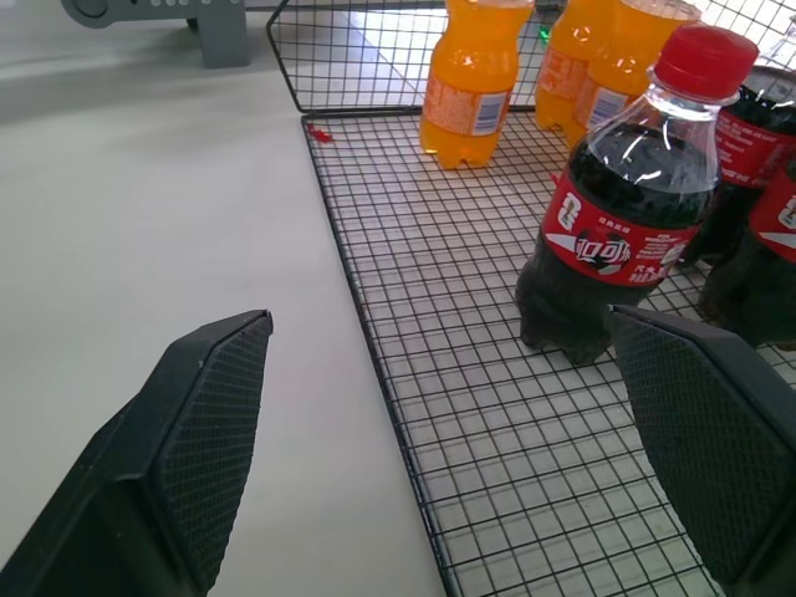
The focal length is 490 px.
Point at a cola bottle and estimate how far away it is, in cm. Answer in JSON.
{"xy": [622, 212], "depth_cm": 19.2}
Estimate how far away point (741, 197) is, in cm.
27.2
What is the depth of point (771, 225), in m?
0.23
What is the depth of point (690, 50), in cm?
16.7
